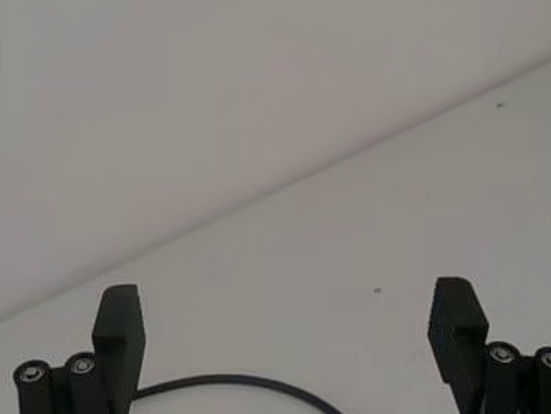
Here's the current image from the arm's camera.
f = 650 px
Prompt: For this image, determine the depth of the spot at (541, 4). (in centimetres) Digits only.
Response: 69.4

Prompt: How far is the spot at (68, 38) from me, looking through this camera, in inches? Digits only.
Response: 18.3

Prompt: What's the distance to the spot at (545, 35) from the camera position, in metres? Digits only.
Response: 0.715

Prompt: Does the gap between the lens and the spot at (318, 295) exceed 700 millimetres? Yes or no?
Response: no

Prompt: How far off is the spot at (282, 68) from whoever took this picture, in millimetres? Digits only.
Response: 562

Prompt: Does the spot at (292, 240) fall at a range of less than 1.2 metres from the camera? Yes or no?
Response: yes

